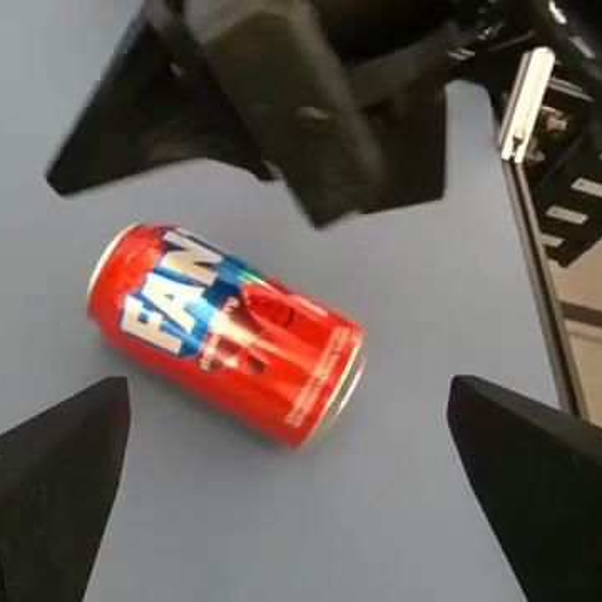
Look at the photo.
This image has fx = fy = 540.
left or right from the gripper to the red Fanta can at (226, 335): left
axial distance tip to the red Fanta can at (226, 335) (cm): 11.2
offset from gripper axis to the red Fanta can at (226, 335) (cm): 1.6 left; 3.2 down
